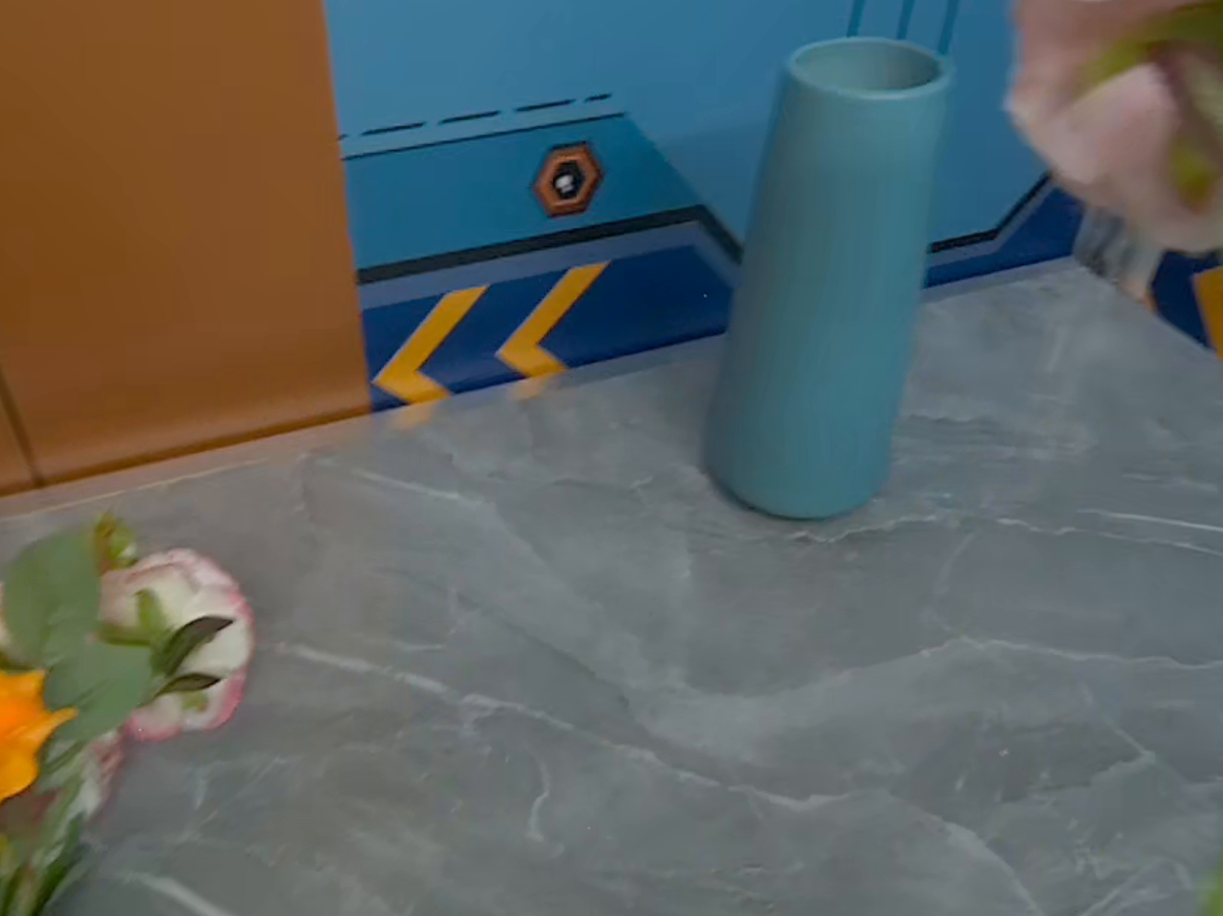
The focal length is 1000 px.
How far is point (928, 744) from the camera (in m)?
0.44
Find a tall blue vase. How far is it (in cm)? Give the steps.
Pixel: (835, 263)
Opposite edges: (744, 259), (919, 295)
Size in pixels = √((919 - 744)² + (295 - 259)²) = 179 px
Actual size ≈ 8.3 cm
Depth = focal length × actual size / size in pixels = 1000 × 8.3 / 179 = 46.4 cm
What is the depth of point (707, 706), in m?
0.45
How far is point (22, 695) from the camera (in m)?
0.33
